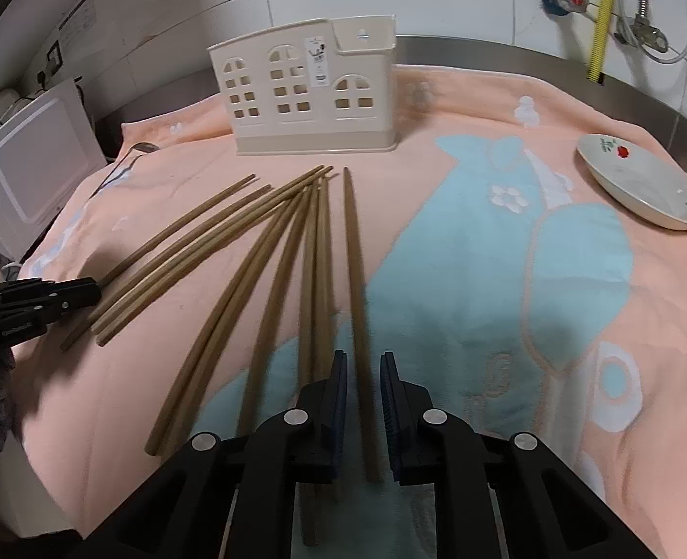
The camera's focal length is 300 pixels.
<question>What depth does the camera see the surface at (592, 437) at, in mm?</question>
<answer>87 mm or so.</answer>
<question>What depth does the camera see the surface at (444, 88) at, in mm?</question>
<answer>309 mm or so.</answer>
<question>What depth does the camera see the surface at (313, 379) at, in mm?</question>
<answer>134 mm or so.</answer>
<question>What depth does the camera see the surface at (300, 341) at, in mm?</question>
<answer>149 mm or so.</answer>
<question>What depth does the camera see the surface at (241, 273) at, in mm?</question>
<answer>184 mm or so.</answer>
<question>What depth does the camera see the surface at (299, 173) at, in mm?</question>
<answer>271 mm or so.</answer>
